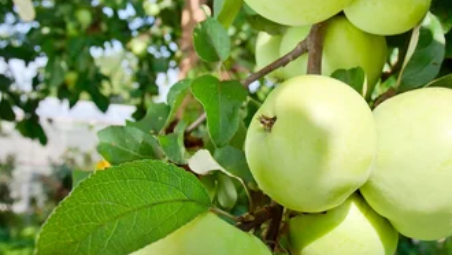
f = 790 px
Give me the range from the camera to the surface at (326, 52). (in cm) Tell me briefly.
Close to 43.7 centimeters.
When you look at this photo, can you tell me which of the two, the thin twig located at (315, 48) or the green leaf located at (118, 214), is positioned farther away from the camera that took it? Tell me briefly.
The thin twig, I'd say.
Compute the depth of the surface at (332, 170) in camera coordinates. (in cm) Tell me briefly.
Estimated at 36.5 centimeters.
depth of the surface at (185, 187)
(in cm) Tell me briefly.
Close to 34.6 centimeters.
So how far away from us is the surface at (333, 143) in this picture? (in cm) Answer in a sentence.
It's 36.4 centimeters away.
